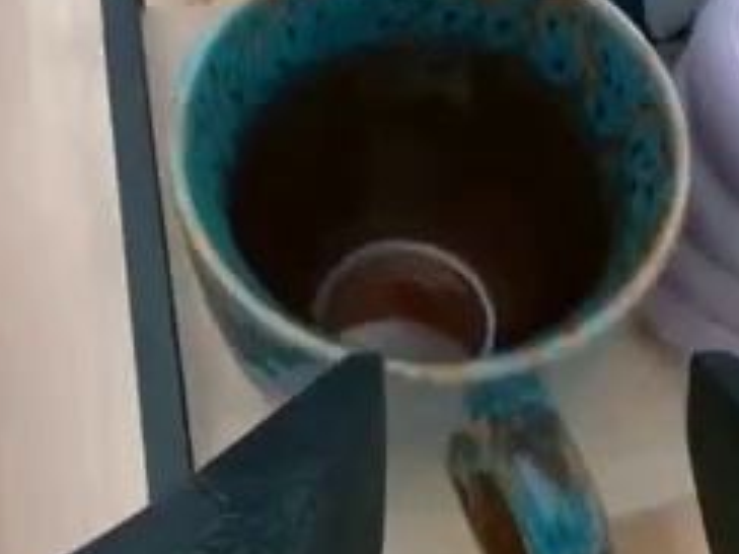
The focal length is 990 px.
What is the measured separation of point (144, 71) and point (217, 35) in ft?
0.365

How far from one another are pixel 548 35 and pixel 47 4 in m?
0.380

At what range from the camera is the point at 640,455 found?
11.08 inches

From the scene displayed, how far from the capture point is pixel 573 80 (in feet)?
0.710

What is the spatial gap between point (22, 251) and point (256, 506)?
1.369ft

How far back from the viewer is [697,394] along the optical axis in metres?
0.102

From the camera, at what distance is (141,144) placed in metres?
0.286

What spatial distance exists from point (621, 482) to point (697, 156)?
9.8cm

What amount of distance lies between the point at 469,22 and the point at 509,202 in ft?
0.161

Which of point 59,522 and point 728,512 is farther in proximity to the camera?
point 59,522

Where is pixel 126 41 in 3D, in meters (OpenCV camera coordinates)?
(-0.073, -0.072, 0.303)

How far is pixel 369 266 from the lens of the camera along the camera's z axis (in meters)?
0.269

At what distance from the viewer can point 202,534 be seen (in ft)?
0.220

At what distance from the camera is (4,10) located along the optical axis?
1.695 ft

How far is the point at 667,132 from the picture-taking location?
0.193 m

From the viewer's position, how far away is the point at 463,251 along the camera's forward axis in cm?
26.4

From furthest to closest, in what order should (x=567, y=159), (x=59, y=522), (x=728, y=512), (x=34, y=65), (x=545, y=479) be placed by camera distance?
(x=34, y=65) → (x=59, y=522) → (x=567, y=159) → (x=545, y=479) → (x=728, y=512)

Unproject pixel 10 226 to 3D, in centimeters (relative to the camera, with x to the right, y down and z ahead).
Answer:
(-16.3, -2.4, 46.5)

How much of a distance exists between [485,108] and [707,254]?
6.9cm

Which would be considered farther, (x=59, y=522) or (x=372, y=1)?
(x=59, y=522)

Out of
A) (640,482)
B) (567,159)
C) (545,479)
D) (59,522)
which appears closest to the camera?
(545,479)

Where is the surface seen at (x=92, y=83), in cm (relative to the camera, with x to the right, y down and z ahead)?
(-13.7, -9.7, 50.0)

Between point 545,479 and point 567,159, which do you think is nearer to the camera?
point 545,479
